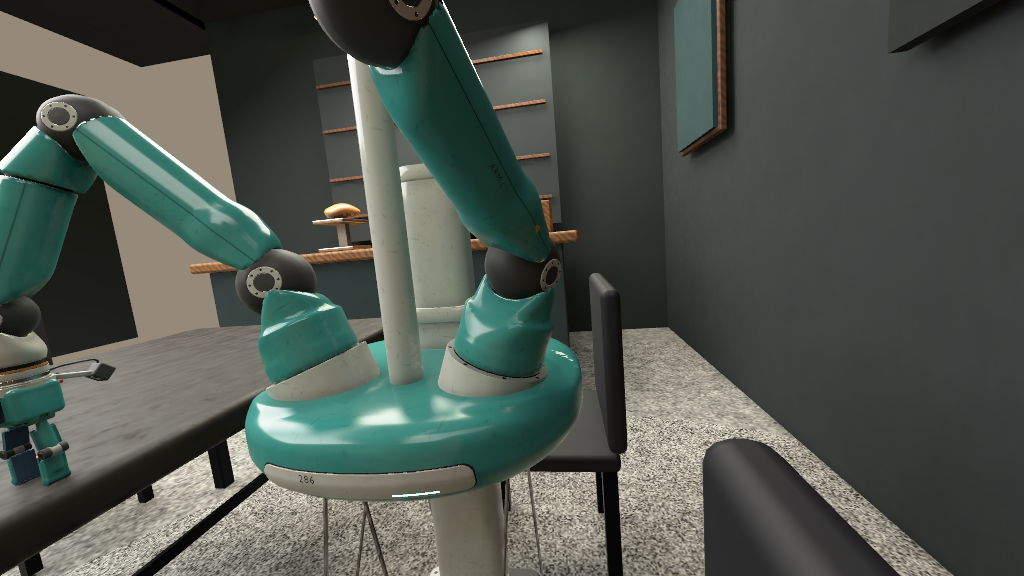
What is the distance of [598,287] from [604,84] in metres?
3.447

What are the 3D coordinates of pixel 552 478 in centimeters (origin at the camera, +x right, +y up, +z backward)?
(18.0, -84.7, -163.6)

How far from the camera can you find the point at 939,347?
41.44 inches

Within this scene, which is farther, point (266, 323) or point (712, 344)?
point (712, 344)

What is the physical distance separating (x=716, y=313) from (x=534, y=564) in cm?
210.8

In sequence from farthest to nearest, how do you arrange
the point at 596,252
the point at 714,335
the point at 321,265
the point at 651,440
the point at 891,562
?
the point at 596,252 > the point at 714,335 > the point at 321,265 > the point at 651,440 > the point at 891,562

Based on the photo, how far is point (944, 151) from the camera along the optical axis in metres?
1.003

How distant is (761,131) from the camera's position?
74.42 inches

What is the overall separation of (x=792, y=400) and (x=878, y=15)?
155.0cm

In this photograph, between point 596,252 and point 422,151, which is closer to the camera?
point 422,151

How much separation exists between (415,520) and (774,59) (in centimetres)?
258.9

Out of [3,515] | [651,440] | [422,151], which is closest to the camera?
[422,151]

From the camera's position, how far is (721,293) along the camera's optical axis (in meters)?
2.516

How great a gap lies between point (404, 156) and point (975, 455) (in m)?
4.131

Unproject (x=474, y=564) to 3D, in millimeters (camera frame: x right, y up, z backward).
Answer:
(-82, -606, -806)

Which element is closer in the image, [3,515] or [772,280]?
[3,515]

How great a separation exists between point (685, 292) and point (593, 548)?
2.538m

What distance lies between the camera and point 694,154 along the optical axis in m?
2.839

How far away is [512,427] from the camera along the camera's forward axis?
1.463 feet

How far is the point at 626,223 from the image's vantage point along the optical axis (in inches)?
151.65

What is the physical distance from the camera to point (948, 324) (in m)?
1.023

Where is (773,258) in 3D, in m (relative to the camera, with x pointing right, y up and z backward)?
(1.322, 0.149, -1.860)

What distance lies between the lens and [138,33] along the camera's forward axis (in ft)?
13.954
